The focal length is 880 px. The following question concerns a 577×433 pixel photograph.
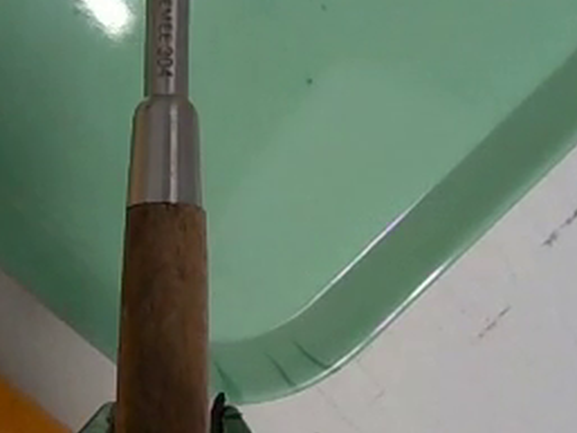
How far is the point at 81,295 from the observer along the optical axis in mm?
213

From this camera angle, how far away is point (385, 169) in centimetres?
23.3

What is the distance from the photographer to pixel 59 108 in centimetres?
19.9

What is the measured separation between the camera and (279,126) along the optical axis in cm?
21.9

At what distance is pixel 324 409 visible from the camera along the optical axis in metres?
0.253

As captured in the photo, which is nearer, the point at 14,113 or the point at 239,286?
the point at 14,113

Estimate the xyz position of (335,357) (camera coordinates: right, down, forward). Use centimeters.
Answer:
(1.2, 3.7, 22.7)

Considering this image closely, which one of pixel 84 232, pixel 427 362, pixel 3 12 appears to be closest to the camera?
pixel 3 12

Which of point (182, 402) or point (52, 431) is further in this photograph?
point (52, 431)

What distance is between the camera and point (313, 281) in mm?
235

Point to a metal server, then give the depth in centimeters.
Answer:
(162, 243), 11.1 centimeters

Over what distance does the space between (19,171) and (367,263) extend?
0.307 ft

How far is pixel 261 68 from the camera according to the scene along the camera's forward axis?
21.3cm

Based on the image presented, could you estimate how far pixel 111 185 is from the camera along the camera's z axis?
20.8cm

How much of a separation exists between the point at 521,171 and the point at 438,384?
0.070 metres

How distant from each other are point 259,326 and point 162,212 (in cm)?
12.5

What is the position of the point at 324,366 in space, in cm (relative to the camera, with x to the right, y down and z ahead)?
(0.9, 3.9, 22.6)
